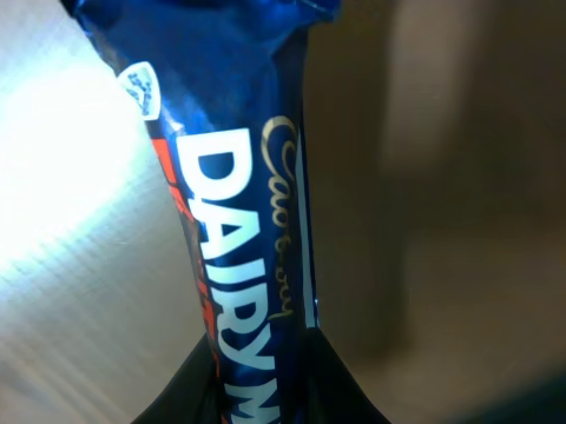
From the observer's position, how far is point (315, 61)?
0.100 m

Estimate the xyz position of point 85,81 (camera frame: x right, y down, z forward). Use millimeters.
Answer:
(-54, -35, 101)

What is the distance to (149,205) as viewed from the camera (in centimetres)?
11.5

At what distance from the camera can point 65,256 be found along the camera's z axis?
0.121m

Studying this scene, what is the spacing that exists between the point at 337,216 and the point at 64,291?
95mm

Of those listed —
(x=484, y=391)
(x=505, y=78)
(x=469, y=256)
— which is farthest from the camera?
(x=484, y=391)

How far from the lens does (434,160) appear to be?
0.112m

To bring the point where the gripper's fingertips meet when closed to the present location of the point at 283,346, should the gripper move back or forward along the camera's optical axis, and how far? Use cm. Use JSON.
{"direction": "back", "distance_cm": 2.6}

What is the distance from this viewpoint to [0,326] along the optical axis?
0.131 metres

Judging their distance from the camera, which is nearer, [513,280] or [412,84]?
[412,84]

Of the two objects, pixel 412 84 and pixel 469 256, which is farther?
pixel 469 256

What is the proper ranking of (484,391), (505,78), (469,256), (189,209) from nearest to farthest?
(189,209) < (505,78) < (469,256) < (484,391)

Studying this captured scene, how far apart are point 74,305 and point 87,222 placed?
34mm

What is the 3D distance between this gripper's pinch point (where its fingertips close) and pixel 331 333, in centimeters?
4.7

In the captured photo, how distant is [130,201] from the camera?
0.375 ft

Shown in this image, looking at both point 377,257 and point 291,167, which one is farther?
point 377,257

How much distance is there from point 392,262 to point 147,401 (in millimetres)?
108

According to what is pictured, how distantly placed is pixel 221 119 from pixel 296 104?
1.3 centimetres

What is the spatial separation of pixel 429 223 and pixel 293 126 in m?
0.074

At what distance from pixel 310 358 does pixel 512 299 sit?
0.090 m

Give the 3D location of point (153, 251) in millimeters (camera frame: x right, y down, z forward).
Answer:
(-42, 13, 121)

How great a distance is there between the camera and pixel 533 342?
0.453ft

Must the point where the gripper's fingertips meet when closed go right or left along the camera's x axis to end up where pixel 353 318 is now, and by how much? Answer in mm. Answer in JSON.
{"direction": "right", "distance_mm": 30}

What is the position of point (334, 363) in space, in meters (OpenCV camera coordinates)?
(0.010, 0.029, 0.074)

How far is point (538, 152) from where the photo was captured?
0.111 metres

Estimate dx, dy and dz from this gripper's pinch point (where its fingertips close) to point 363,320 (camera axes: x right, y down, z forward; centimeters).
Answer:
(3.4, 0.4, 3.8)

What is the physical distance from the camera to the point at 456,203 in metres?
0.117
